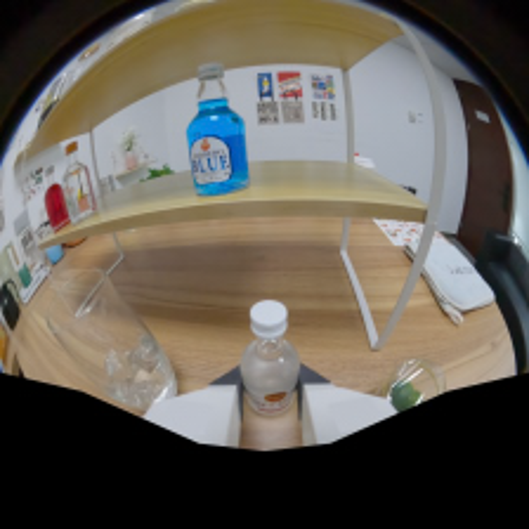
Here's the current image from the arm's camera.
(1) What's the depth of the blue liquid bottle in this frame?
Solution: ~11.1cm
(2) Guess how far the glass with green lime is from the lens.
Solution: ~10.7cm
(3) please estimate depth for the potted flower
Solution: ~96.7cm
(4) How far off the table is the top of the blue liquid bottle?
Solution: ~23.0cm
